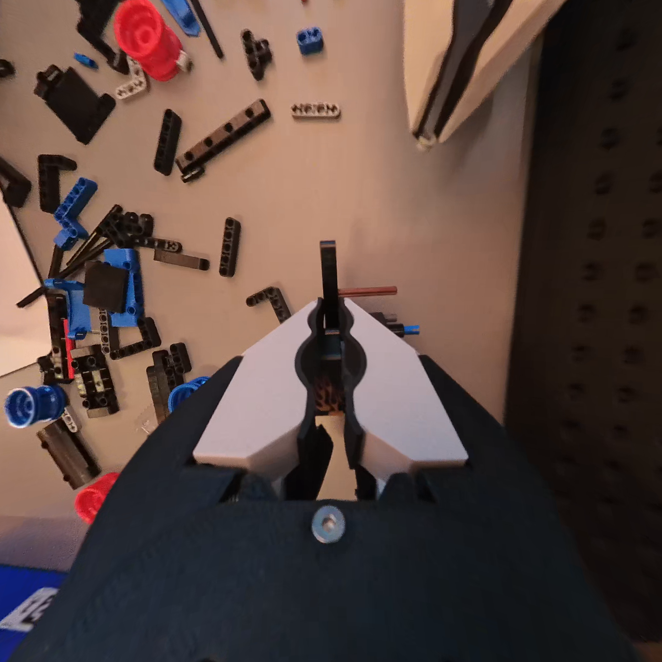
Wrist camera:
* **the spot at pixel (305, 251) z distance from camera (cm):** 19
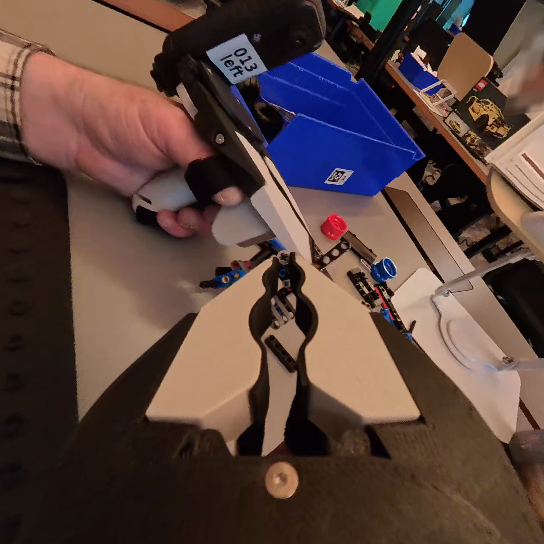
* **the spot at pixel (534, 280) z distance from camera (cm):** 112
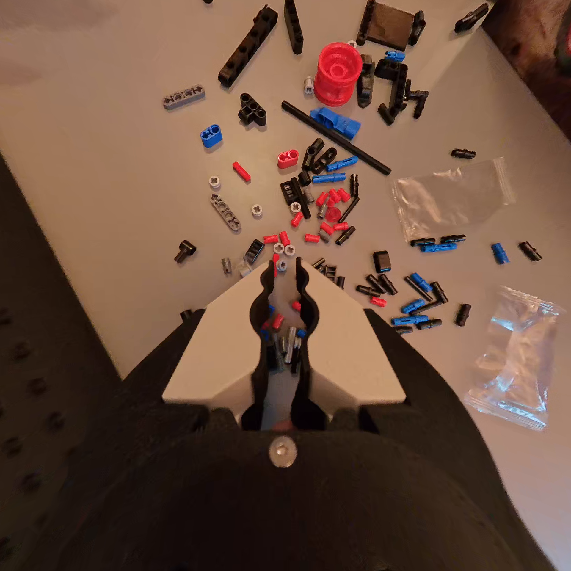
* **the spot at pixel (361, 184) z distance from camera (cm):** 18
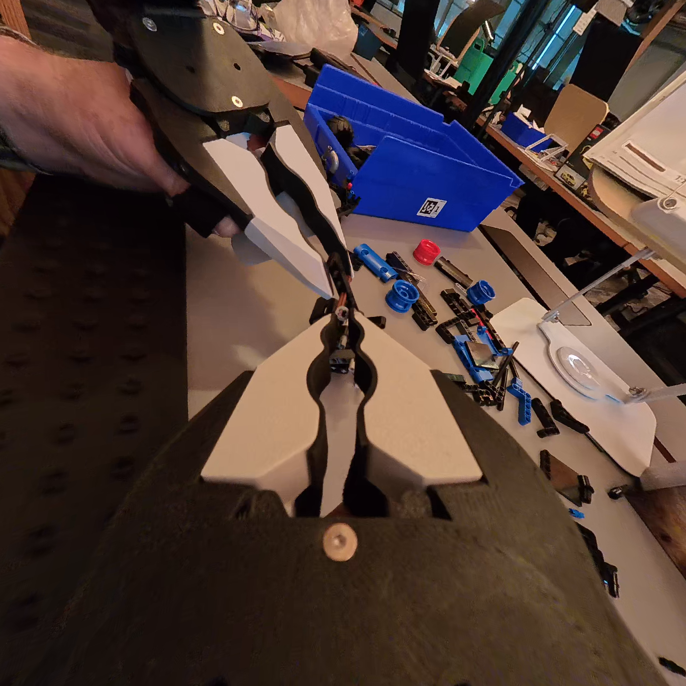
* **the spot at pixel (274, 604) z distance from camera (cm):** 4
